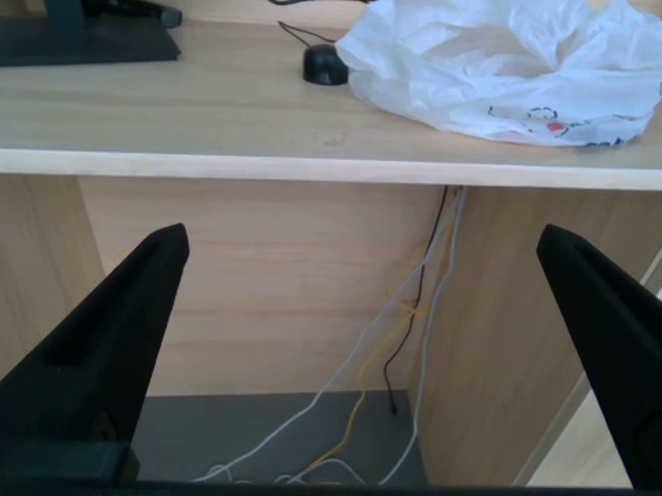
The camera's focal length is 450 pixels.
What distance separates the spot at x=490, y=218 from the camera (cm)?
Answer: 77.7 centimetres
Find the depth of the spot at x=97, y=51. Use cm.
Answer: 50.4 centimetres
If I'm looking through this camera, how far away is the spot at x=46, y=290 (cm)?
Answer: 73.3 centimetres
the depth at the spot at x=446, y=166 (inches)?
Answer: 14.5 inches
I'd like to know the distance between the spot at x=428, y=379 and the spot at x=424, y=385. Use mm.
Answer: 31 millimetres
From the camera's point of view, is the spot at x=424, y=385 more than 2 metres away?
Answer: No
